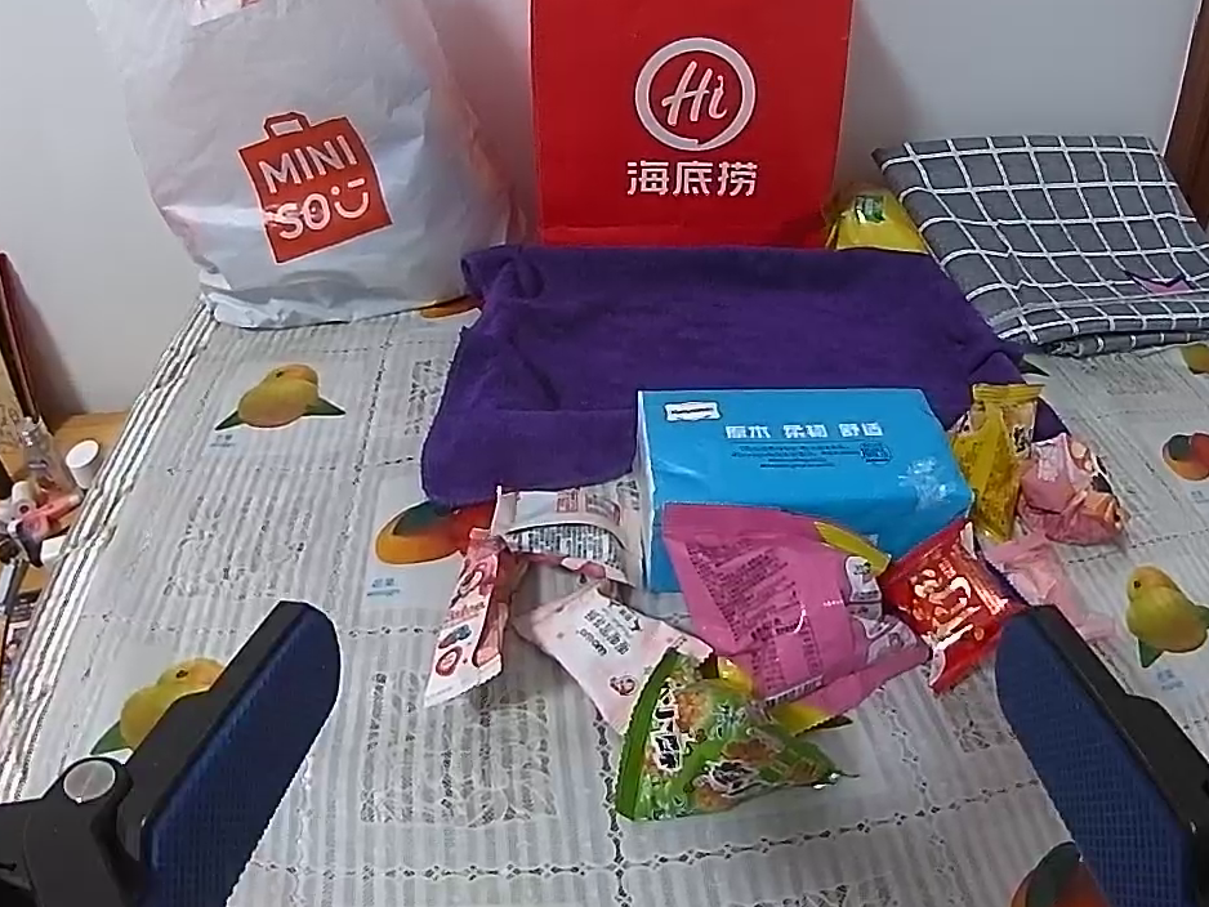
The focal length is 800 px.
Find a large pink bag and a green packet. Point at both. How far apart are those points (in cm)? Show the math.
Large pink bag: at (786, 611), depth ≈ 30.7 cm
Green packet: at (709, 740), depth ≈ 25.7 cm
Gap across the image ≈ 4.7 cm
Depth gap = 30.7 − 25.7 = 5.0 cm
Total distance = √(gap across the image² + depth gap²) = √(4.7² + 5.0²) = 6.9 cm
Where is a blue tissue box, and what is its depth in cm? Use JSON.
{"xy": [793, 461], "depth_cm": 36.3}
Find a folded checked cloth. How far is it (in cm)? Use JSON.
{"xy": [1062, 237], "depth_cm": 63.5}
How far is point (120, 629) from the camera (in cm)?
31.4
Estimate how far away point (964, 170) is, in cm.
65.1
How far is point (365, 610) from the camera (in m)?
0.347
